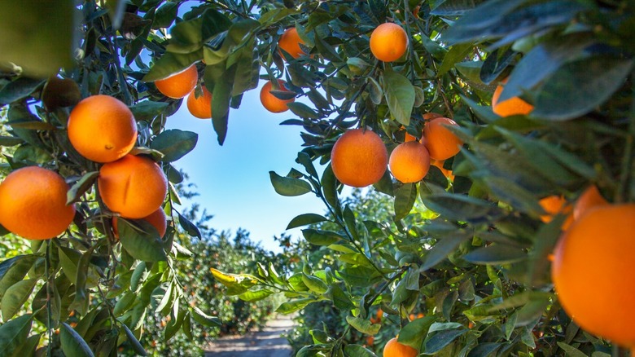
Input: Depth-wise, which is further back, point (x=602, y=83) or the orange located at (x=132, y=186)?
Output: I'd go with the orange located at (x=132, y=186).
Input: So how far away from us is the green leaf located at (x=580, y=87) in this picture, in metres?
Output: 0.442 metres from the camera.
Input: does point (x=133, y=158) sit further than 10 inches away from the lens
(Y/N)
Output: Y
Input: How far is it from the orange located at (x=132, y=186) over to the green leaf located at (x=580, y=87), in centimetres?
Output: ~47.3 centimetres
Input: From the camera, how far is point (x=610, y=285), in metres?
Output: Depth: 0.420 metres.
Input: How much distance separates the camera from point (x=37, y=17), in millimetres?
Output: Around 398 millimetres.
